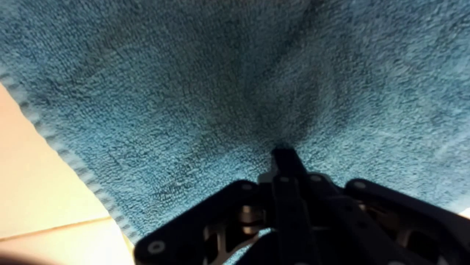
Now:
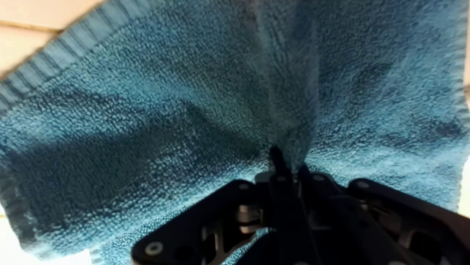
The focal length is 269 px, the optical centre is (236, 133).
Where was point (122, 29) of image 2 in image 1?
out of view
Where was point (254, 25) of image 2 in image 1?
out of view
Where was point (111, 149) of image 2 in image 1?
[232, 111]
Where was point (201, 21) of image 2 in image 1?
out of view
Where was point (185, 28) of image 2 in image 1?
out of view
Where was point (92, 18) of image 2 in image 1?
out of view
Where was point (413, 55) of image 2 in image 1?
out of view
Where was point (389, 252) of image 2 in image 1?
on the gripper
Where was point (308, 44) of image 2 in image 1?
out of view
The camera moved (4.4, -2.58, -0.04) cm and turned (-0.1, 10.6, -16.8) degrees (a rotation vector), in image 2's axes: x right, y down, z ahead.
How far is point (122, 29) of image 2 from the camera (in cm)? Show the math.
Same point in image 1: out of view, so can't triangulate
Depth by eye ~ 13.2 cm
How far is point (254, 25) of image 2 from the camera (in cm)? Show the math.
Same point in image 1: out of view, so can't triangulate
Depth by eye ~ 13.5 cm
